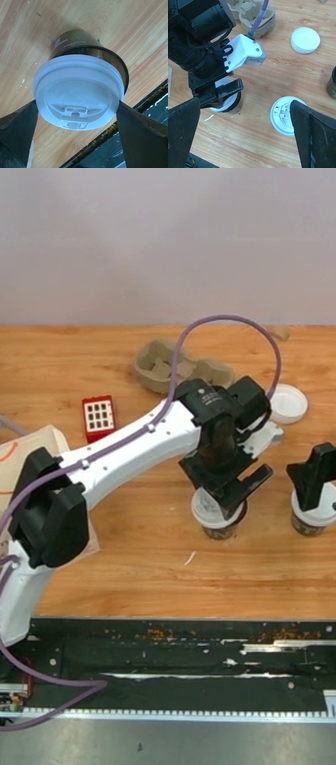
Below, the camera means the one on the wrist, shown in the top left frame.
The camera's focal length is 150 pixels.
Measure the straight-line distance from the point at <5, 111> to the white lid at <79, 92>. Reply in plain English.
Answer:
Straight-line distance, the point at <5, 111> to the white lid at <79, 92>: 20.5 centimetres.
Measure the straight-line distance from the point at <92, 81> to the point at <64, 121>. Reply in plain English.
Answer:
Straight-line distance, the point at <92, 81> to the point at <64, 121>: 6.1 centimetres.
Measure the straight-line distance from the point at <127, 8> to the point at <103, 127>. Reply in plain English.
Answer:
Straight-line distance, the point at <127, 8> to the point at <103, 127>: 24.2 centimetres.
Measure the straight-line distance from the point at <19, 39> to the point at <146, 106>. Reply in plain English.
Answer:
Straight-line distance, the point at <19, 39> to the point at <146, 106>: 27.9 centimetres.
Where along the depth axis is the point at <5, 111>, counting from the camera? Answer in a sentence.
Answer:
Looking through the camera, the point at <5, 111> is about 27.1 centimetres away.
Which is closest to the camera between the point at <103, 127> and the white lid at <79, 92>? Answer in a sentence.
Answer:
Of the two, the point at <103, 127> and the white lid at <79, 92>, the one nearest the camera is the white lid at <79, 92>.
